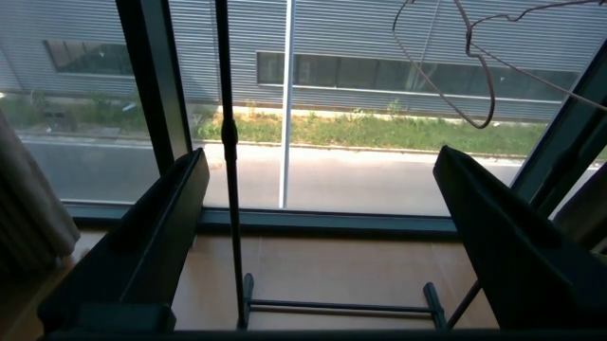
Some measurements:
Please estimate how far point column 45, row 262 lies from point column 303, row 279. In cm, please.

Around 105.5 centimeters.

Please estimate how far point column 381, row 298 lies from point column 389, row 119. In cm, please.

Around 73.9 centimeters.

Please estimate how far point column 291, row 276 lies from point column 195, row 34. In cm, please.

Around 100.6 centimeters.

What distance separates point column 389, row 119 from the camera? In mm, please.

Around 1316 millimeters.

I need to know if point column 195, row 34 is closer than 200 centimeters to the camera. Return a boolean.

True

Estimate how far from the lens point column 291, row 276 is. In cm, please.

Around 130.0 centimeters.

